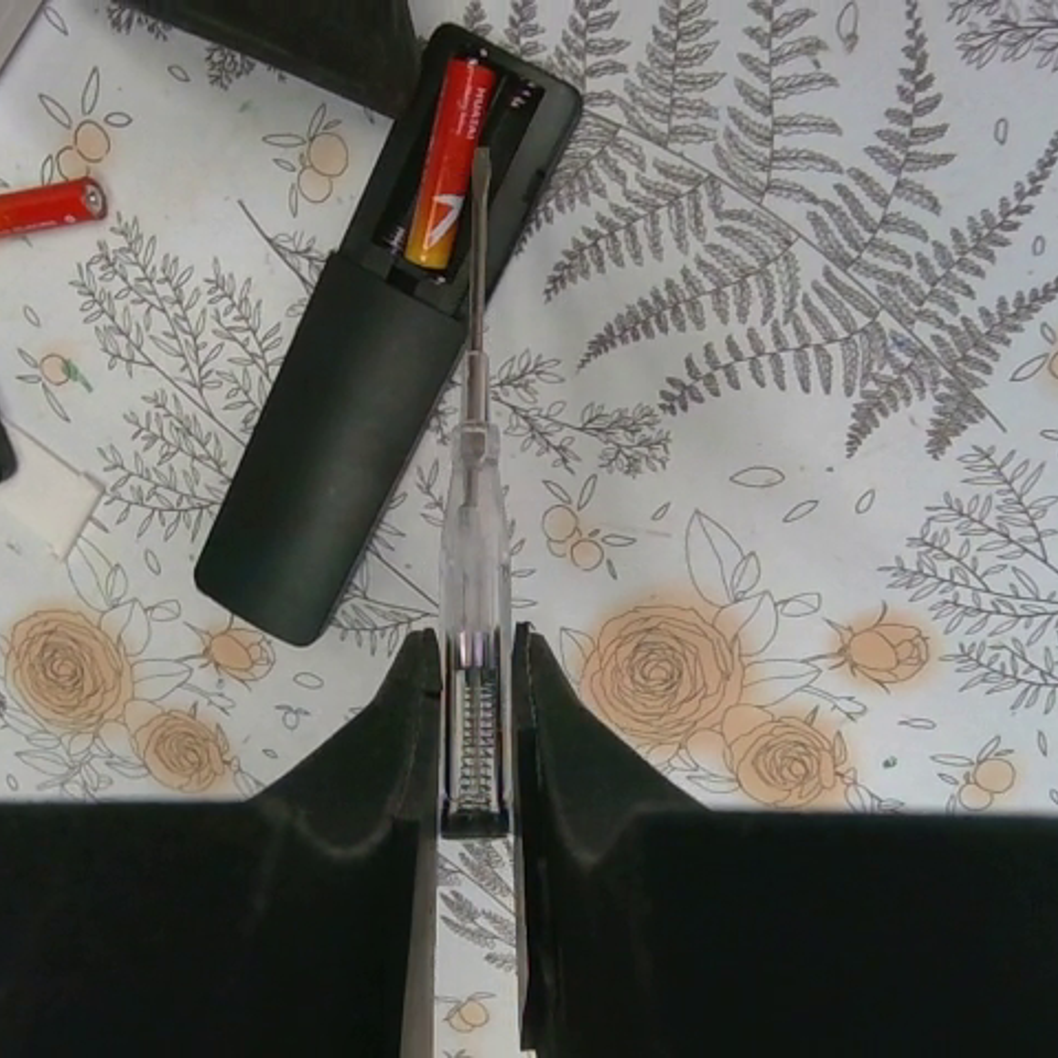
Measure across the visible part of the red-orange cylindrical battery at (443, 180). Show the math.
True size ≈ 4.4 cm
Edges: (421, 267), (475, 61)
Size in the image = √((475 − 421)² + (267 − 61)²) = 213 px
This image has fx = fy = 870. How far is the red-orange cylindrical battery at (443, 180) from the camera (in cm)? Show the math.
Depth = focal length × true size ÷ size in the image = 870 × 4.4 ÷ 213 = 18.0 cm
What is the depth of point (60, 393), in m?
0.232
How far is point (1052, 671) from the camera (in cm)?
21.2
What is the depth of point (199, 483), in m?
0.233
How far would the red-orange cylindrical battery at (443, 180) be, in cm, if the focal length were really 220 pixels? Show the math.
Depth = focal length × true size ÷ size in the image = 220 × 4.4 ÷ 213 = 4.5 cm
